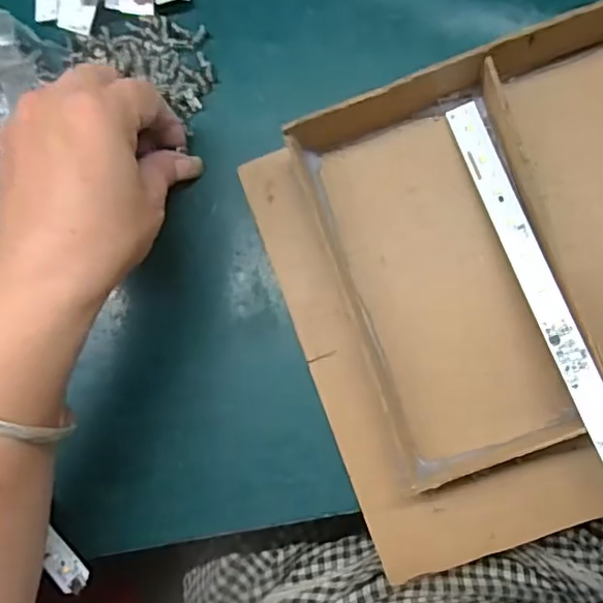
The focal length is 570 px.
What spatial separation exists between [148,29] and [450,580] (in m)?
0.376

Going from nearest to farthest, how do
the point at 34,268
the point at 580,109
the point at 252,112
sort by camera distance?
the point at 34,268 < the point at 580,109 < the point at 252,112

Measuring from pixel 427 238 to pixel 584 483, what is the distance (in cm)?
16.3

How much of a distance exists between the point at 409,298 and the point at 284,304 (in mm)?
72

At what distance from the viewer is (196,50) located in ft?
1.223

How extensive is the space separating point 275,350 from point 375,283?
6.9cm

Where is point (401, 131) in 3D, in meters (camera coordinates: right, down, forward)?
(0.060, -0.093, 0.342)

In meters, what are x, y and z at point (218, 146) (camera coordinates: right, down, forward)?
(-0.043, -0.084, 0.363)

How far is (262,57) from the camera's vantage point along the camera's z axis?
0.365m

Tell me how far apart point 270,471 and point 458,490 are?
4.32 inches

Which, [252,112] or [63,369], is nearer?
[63,369]

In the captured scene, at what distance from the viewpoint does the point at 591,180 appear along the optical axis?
0.316m

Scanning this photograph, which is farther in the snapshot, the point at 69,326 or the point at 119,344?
the point at 119,344

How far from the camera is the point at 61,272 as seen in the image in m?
0.272

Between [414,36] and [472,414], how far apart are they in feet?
0.712

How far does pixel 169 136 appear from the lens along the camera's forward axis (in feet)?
1.160

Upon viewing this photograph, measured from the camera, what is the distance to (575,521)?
0.279m

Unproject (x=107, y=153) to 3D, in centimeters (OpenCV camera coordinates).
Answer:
(-8.1, -6.1, 28.7)

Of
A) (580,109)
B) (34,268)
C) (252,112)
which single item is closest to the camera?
(34,268)

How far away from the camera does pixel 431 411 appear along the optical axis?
31.5cm

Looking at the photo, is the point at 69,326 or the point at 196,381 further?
the point at 196,381

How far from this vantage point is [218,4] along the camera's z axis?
37.6 cm

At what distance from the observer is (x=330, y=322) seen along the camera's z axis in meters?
0.331
